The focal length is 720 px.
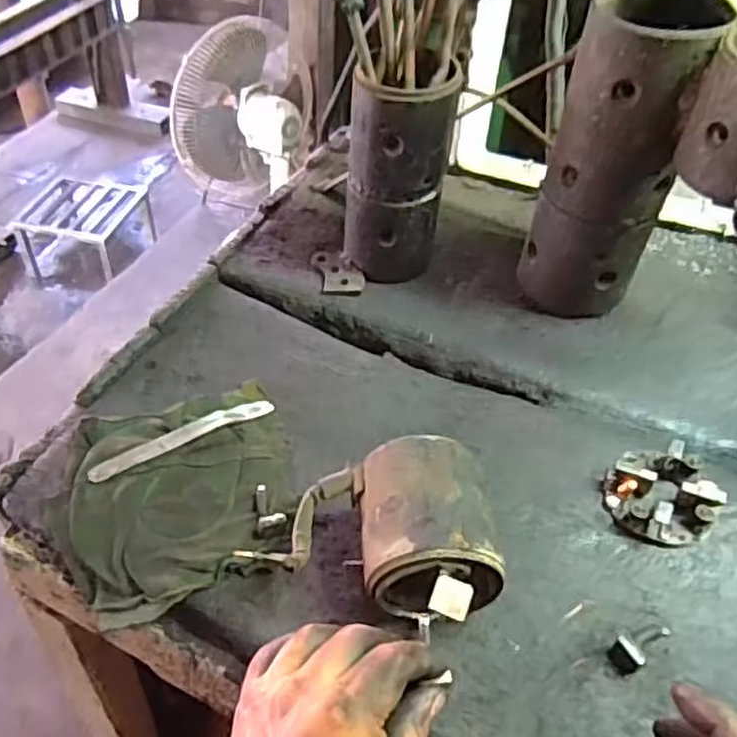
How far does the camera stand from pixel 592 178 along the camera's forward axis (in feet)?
1.82

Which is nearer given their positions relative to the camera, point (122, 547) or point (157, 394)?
point (122, 547)

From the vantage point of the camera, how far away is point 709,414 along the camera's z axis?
22.58 inches

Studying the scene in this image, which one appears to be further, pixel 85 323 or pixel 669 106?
pixel 85 323

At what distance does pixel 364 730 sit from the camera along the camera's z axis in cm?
34.1

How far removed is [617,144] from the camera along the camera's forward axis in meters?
0.53

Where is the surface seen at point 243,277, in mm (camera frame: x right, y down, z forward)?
(-117, -84, 664)

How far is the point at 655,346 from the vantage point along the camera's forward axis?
0.62 metres

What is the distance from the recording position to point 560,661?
1.451 feet

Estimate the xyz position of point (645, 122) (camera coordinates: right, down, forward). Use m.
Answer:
(0.181, -0.163, 0.514)

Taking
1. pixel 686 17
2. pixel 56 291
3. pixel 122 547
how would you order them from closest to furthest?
pixel 122 547 → pixel 686 17 → pixel 56 291

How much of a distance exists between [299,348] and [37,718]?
98.4cm

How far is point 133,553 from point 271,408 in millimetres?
156

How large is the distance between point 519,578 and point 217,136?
65.03 inches

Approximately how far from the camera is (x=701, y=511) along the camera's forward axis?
499 mm

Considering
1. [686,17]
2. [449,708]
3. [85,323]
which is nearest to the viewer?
[449,708]

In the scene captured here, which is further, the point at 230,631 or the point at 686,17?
the point at 686,17

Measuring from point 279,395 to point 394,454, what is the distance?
0.514 ft

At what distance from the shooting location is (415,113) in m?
0.55

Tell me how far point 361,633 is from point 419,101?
1.214 feet

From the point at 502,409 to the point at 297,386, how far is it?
16.0 cm

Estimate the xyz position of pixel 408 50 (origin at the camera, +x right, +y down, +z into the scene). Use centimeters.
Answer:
(2.8, -24.0, 56.2)

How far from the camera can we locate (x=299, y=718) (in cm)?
34.7
